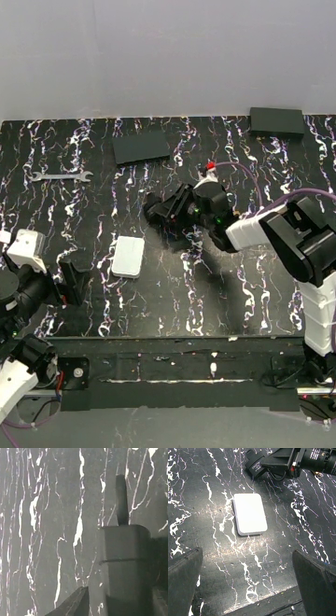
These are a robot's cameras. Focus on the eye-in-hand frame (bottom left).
Tell me the distance between the camera and the black padlock at pixel [126, 573]. Give it in centimeters. Number only.
Answer:
13.6
How far is the point at [66, 567] located from the black padlock at pixel [126, 573] (centimeters)? Number only.
Answer:
15.4
Is the point at [149, 455] or is the point at [144, 582] the farther one from the camera?
Answer:
point at [149, 455]
Is it the point at [95, 467] or the point at [66, 567] that's farther from the camera?
Answer:
point at [66, 567]
For this image, is the camera closer to the point at [29, 543] or not, when compared with the point at [53, 577]? Answer yes or no.
Answer:
no
